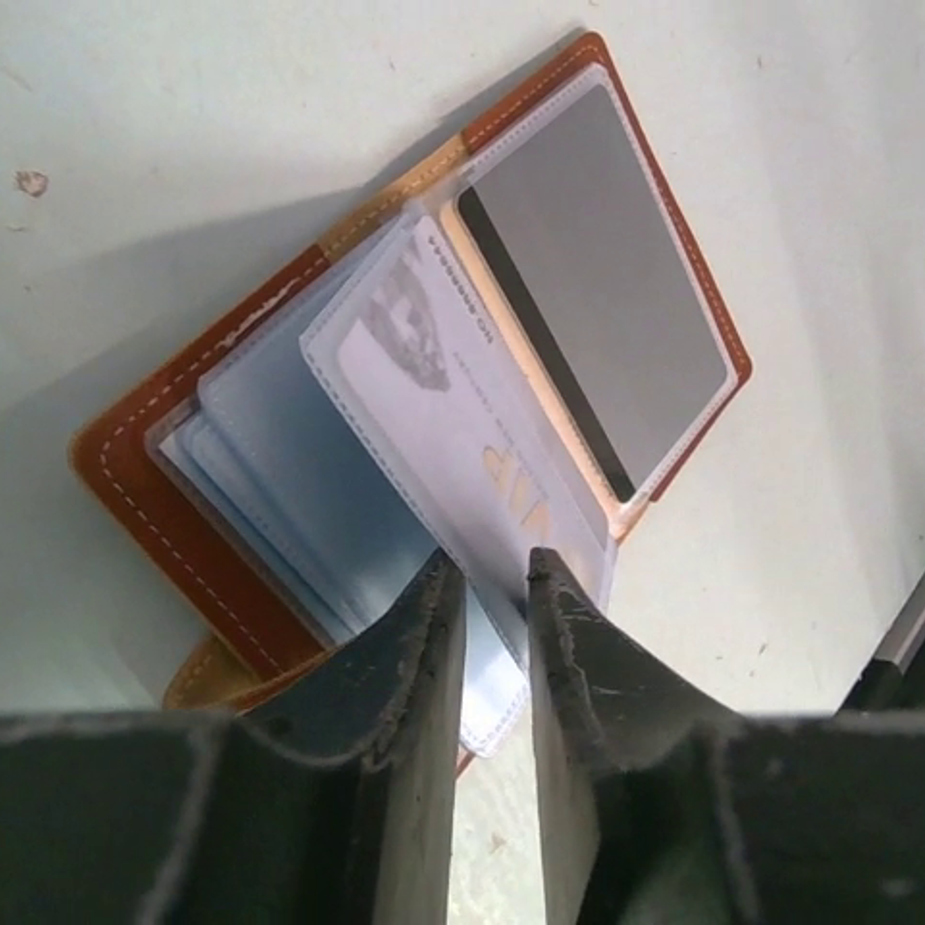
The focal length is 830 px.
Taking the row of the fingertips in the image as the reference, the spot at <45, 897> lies below it.
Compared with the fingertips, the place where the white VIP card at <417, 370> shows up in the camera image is higher.
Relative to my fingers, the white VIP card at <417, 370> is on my left.
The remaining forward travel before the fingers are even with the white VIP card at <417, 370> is 0.7 in.
